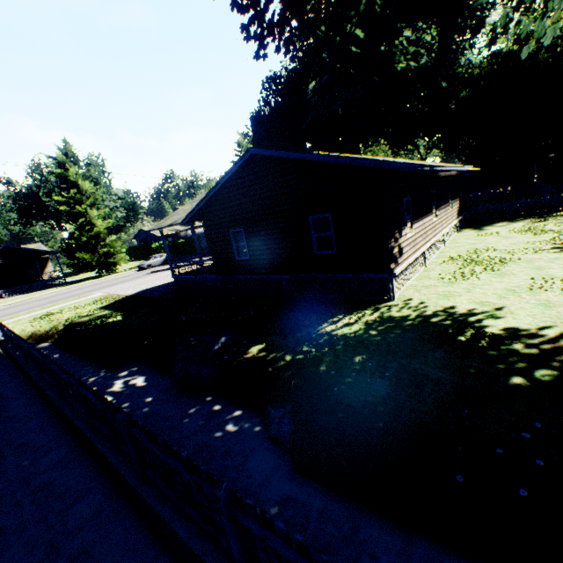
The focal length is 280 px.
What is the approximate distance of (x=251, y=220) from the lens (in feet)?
44.8

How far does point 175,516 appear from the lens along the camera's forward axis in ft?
13.1

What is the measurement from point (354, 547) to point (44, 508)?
6180 millimetres

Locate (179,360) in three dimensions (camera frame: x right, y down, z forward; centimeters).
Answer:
(-338, 260, 929)

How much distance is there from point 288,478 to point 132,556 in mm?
2766

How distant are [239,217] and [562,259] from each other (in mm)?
13925

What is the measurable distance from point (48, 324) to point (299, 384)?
65.6 feet

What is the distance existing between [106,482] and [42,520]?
1.11 meters

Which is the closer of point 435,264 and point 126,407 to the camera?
point 126,407

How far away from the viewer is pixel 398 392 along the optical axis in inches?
223

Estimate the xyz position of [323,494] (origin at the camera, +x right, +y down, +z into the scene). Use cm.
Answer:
(73, 375, 495)

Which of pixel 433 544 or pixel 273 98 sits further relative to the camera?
pixel 273 98

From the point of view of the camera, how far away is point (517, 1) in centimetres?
870

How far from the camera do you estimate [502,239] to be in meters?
16.7

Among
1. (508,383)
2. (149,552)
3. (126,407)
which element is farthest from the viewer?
(126,407)

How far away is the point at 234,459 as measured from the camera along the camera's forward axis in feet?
19.8

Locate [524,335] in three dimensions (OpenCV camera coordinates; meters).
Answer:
(5.85, 1.30, 6.77)

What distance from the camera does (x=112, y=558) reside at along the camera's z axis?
15.0ft

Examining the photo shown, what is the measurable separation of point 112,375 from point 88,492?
588 centimetres

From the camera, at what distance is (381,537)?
13.6 ft

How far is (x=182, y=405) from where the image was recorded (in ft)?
27.3

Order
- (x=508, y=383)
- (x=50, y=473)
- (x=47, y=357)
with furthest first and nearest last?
1. (x=47, y=357)
2. (x=50, y=473)
3. (x=508, y=383)

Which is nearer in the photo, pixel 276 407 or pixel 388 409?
pixel 388 409
